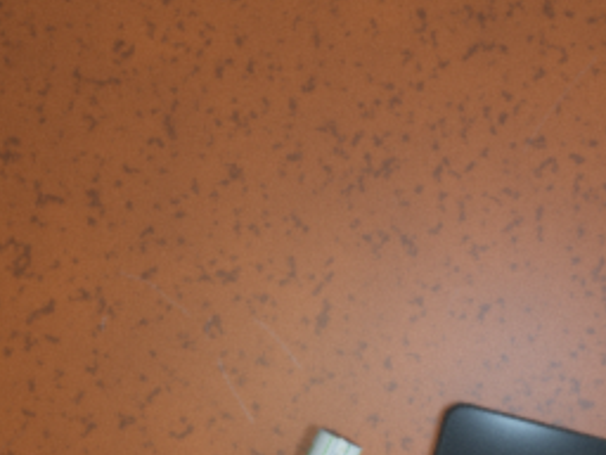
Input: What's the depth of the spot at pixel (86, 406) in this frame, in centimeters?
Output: 35 cm.
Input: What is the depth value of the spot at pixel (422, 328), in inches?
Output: 14 in.
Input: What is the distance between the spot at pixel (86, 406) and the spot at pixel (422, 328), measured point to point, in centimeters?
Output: 16 cm.
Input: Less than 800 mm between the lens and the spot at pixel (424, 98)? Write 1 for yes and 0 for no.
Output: 1
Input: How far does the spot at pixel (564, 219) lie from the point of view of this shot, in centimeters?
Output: 36 cm.
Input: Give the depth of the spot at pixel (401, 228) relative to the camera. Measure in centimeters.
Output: 36 cm.
